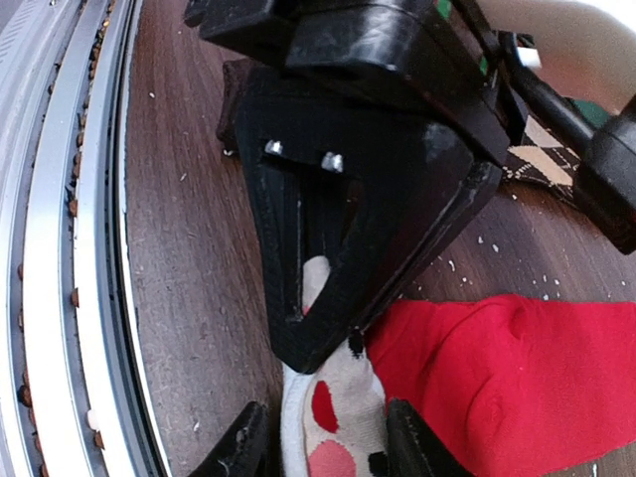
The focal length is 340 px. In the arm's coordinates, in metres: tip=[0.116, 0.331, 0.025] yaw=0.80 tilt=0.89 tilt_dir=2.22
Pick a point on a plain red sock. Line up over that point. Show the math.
Plain red sock: pixel (522, 383)
Where the gripper would land: (327, 417)
Error right in the picture ≈ 0.081 m
Error up in the picture ≈ 0.003 m
Picture right, in the arm's axes = (cos(yaw), sin(yaw)) = (cos(0.80), sin(0.80)) = (0.697, 0.717)
Picture up, in the arm's axes = (-sin(yaw), cos(yaw)) = (-0.717, 0.697)
Move = error right × picture right + error up × picture up = 0.081 × (0.697, 0.717) + 0.003 × (-0.717, 0.697) = (0.054, 0.060) m
New position = tip + move = (0.116, 0.331) + (0.054, 0.060) = (0.170, 0.391) m
Distance to move = √(0.054² + 0.060²) = 0.081 m
Lined up before the move (within 0.02 m)? 0.081 ≥ 0.02, so no
